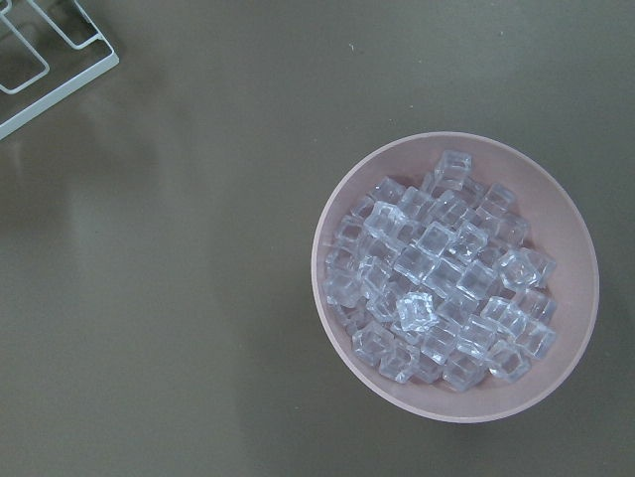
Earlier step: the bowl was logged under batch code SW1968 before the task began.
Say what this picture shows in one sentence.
The picture shows a pink bowl of transparent cubes on a dull grey-brown surface, with part of a white frame in the upper left corner.
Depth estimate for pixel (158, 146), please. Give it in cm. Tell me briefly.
Roughly 42.3 cm from the viewpoint.
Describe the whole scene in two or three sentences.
A round, pale pink bowl full of small clear cubes sits on a plain grey-brown surface, right of centre. Part of a white frame with rounded wire-like loops shows in the top left corner. The rest of the surface is mostly empty.
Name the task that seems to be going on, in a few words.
Possibly scooping or picking up clear cubes
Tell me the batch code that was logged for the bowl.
The bowl was logged under batch code SW1968.
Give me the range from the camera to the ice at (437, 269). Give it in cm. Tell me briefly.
Roughly 35.0 cm.
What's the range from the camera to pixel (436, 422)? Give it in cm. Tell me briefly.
About 38.3 cm from the camera.
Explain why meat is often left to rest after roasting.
Resting lets the juices settle back through the meat, so less runs out when it is carved.
